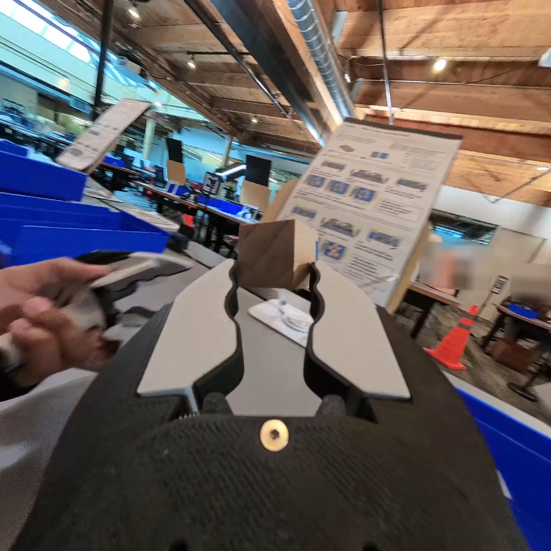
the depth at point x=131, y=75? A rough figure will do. The range from the camera to point x=131, y=75 is 4.8 metres.
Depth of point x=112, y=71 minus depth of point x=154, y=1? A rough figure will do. Behind point x=154, y=1, at a greater camera distance, sits point x=112, y=71, by 1.1 metres.
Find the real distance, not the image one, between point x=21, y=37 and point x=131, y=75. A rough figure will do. The estimated distance from point x=131, y=75 to point x=21, y=37 is 1.8 metres.
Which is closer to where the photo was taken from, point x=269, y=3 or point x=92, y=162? Of the two, point x=269, y=3 and point x=92, y=162, the one nearest the camera is point x=92, y=162.
